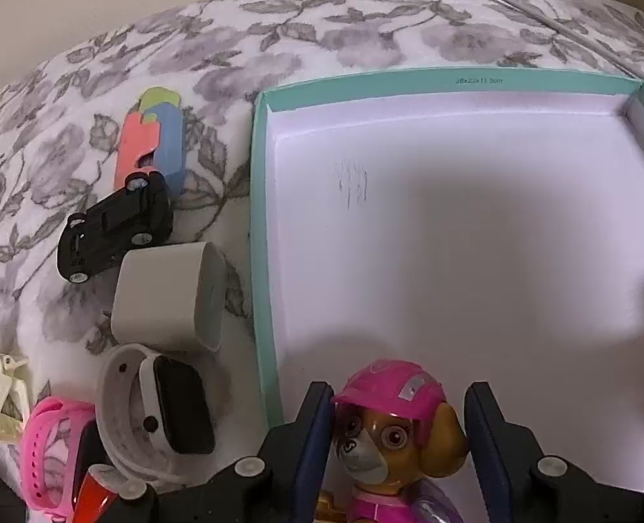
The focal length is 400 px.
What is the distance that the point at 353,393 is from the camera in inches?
4.27

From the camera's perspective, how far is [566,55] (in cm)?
22.7

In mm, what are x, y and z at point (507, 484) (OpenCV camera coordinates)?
(37, 46, 66)

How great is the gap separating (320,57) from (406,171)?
0.386 ft

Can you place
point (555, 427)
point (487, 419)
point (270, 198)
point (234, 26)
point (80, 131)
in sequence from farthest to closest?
1. point (234, 26)
2. point (80, 131)
3. point (270, 198)
4. point (555, 427)
5. point (487, 419)

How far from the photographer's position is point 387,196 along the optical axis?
0.588ft

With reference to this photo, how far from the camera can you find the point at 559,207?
0.543 ft

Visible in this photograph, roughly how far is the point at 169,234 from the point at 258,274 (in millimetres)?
62

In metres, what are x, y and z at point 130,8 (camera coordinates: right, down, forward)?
(-0.219, -0.269, 0.326)

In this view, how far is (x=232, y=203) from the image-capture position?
7.63 inches

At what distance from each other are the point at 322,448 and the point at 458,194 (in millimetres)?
130

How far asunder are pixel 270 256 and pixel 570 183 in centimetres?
15.2

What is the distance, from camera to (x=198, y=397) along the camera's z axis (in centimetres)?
14.4

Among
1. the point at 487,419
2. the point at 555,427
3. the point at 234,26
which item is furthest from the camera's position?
the point at 234,26

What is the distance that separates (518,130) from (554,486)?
0.187 m

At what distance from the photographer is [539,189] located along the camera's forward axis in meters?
0.171

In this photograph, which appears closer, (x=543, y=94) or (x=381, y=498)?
(x=381, y=498)

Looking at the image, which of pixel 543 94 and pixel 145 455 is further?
pixel 543 94

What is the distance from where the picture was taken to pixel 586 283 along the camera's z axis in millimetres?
146

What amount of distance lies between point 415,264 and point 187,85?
0.662 feet

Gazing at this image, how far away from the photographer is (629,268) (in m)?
0.146

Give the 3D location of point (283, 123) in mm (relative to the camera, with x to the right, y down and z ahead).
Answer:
(-22, -72, 199)

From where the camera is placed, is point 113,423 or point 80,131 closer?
point 113,423
